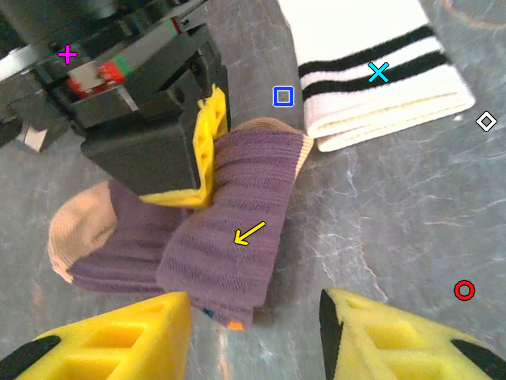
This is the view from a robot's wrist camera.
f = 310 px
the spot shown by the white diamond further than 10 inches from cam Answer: no
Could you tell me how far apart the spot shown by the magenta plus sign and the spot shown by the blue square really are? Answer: They're about 5 inches apart.
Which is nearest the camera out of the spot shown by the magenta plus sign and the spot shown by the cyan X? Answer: The spot shown by the magenta plus sign, it seems.
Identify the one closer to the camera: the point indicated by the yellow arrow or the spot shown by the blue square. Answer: The point indicated by the yellow arrow is the nearer one.
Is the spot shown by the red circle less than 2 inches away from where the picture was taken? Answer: no
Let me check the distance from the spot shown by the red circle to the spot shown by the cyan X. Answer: About 4 inches, straight-line.
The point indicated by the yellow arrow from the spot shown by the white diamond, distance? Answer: Somewhere around 5 inches.
